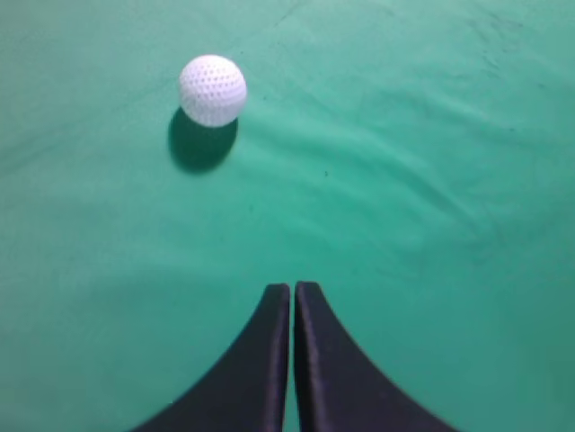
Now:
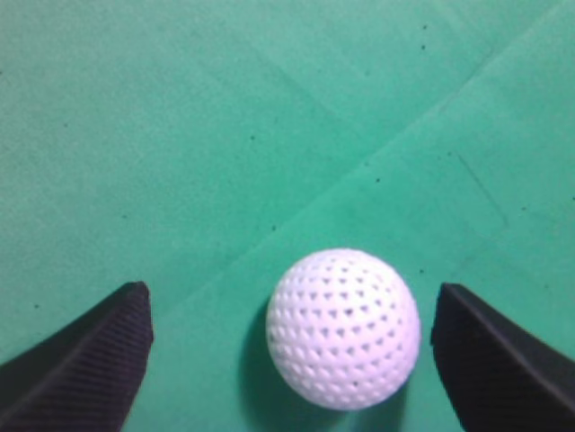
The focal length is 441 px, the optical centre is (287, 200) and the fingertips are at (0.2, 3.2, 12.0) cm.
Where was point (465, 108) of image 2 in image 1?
[289, 27]
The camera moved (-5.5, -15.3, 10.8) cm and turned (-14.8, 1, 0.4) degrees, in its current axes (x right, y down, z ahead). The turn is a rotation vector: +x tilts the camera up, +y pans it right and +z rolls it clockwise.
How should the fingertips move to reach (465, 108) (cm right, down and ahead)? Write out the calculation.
In image 1: (289, 27)
Lens distortion: small
With the camera's turn undone = (289, 27) rotated by (14.8, -1, -0.4) degrees = (279, -123)
Parallax in y = -123 − 108 = -231 px
Pixels from centre = -123 − 200 = -323 px
Depth = (focal length × move down − pixels from centre × move ahead) ÷ parallax = (441 × (-15.3) − (-323) × 10.8) ÷ (-231) = (-6747.3 − (-3488.4)) ÷ (-231) = -3258.9 ÷ (-231) = 14.1 cm
Right of the camera = (x − centre x) × depth ÷ focal length = (465 − 287) × 14.1 ÷ 441 = 5.7 cm
Down from the camera = (y − centre y) × depth ÷ focal length = (108 − 200) × 14.1 ÷ 441 = -2.9 cm
Offset = (right, down, depth) − fingertips = (5.7, -2.9, 14.1) − (0.2, 3.2, 12.0) = (5.5, -6.1, 2.1) cm
Between the fingers? no
